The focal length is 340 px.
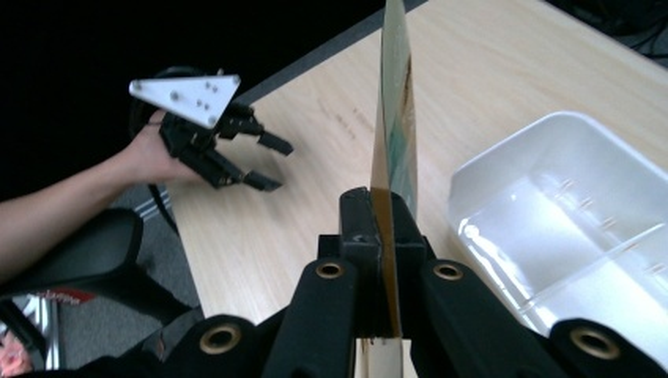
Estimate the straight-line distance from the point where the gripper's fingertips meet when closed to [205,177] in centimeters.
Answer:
28.3

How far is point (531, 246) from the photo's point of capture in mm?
340

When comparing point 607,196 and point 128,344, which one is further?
point 128,344

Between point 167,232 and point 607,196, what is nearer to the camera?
point 607,196

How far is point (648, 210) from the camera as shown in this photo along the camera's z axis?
279 mm

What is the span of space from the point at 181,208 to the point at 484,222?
383 mm

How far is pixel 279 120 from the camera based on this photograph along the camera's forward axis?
499mm

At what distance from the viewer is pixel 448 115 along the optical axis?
0.436 metres

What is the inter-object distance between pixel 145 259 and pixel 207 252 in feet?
3.390

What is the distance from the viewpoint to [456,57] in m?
0.477

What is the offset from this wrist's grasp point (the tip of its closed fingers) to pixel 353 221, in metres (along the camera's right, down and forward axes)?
(-0.004, 0.002, -0.022)

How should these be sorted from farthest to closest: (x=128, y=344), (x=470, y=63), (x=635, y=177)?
(x=128, y=344)
(x=470, y=63)
(x=635, y=177)

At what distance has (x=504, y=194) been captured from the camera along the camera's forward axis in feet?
1.214

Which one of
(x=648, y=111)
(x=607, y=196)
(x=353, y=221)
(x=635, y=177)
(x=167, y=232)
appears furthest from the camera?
(x=167, y=232)

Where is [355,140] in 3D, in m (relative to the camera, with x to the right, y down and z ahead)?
(0.028, -0.063, 0.451)

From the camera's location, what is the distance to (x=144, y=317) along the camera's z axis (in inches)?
43.79

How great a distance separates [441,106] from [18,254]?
533mm

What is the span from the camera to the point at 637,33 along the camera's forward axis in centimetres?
121.8

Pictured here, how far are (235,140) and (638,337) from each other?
19.50 inches

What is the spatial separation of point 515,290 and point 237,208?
0.332 meters

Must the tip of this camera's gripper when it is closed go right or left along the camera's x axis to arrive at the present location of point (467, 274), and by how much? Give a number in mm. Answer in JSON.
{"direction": "right", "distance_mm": 19}

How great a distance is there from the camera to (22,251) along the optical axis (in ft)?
1.264

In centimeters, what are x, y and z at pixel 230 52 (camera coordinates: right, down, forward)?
(-33.7, -44.6, 111.8)

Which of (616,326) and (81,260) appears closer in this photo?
(616,326)

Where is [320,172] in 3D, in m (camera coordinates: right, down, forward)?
(-0.017, -0.021, 0.441)

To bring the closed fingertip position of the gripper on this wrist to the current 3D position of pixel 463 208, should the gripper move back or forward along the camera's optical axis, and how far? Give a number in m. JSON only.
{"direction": "forward", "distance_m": 0.246}

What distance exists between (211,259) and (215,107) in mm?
199
